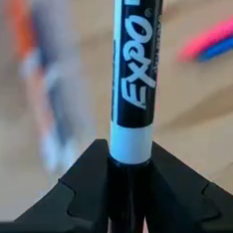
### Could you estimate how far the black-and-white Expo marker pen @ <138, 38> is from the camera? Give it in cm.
7.3 cm.

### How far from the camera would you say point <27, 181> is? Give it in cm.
26.7 cm.

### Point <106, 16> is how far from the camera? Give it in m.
0.262 m.

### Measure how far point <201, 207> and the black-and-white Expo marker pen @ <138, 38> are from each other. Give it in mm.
38 mm.

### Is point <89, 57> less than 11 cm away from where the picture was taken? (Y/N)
N.

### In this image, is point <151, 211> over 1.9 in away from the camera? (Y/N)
Y.

